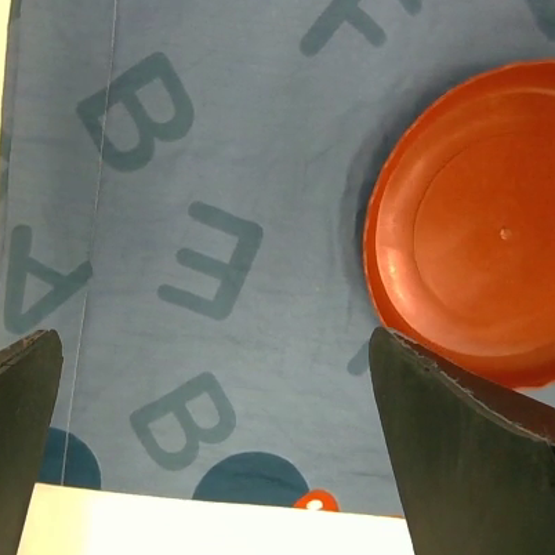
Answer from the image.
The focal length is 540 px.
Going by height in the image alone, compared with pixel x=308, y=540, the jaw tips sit higher.
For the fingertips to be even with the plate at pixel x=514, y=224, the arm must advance 13.2 cm.
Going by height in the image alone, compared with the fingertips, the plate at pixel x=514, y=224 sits higher.
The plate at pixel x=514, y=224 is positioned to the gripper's right.
